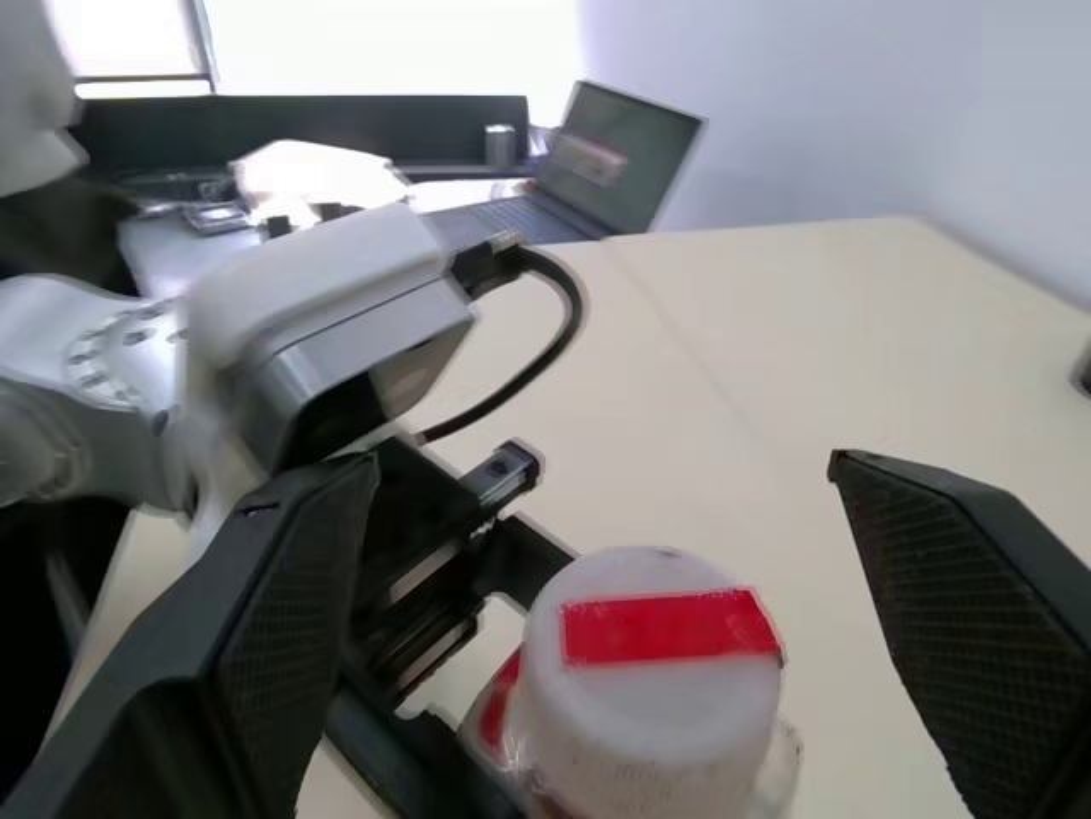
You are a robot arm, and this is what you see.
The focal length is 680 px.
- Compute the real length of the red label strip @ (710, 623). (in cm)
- 3.2cm
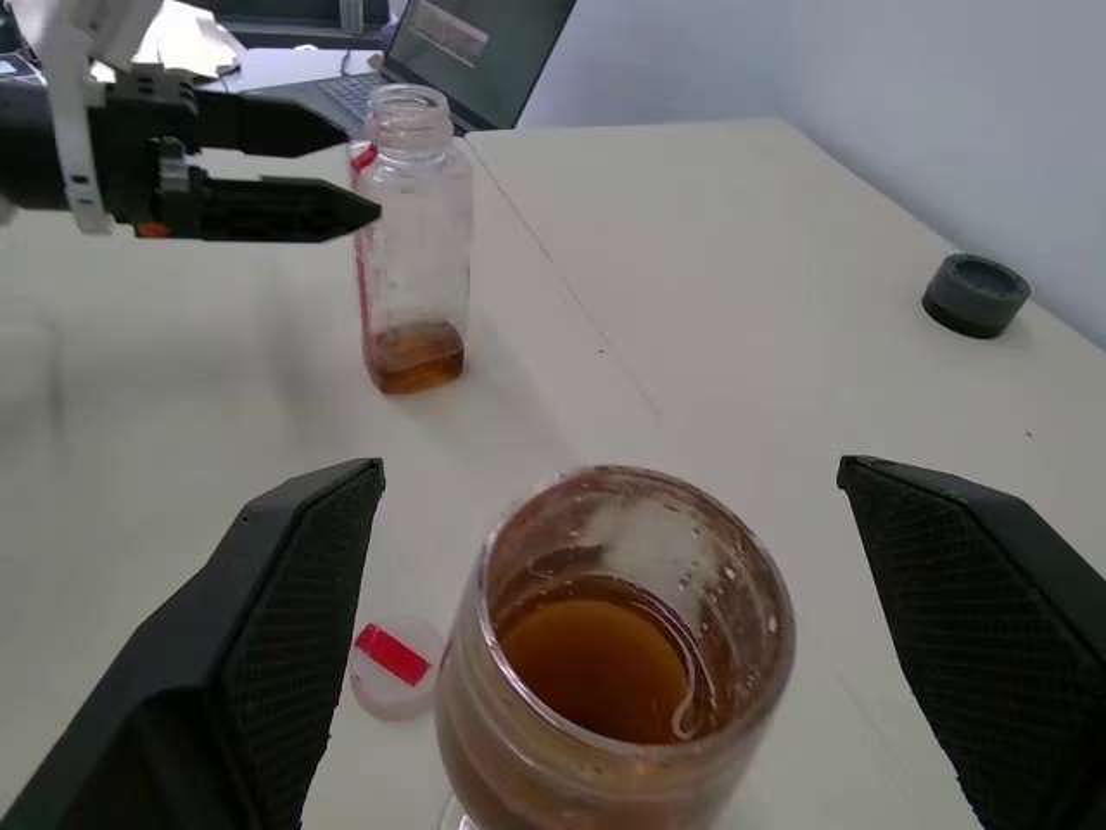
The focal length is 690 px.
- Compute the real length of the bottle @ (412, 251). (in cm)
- 16.2cm
